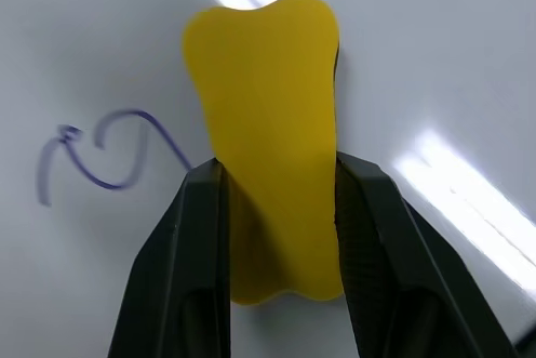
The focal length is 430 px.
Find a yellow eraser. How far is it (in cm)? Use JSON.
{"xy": [262, 63], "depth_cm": 9.2}
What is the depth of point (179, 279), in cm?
6.3
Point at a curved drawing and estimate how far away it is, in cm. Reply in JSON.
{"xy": [70, 133], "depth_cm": 13.3}
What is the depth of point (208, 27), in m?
0.094
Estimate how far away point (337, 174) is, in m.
0.093
